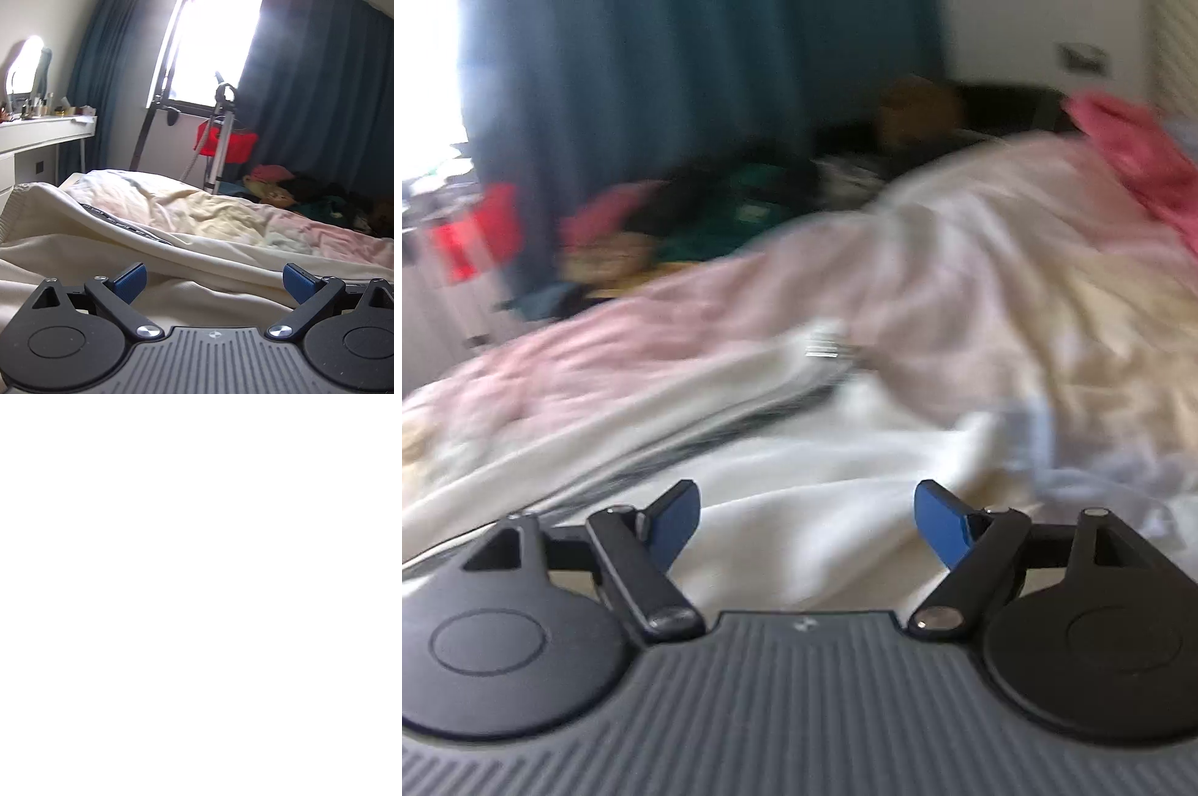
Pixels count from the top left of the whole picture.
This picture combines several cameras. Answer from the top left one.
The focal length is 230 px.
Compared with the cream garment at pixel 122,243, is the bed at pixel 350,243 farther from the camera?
Yes
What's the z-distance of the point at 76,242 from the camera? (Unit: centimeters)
27.6 cm
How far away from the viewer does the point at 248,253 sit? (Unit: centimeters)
41.9 cm
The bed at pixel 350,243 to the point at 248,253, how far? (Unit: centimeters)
38.6 cm
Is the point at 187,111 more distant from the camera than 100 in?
No
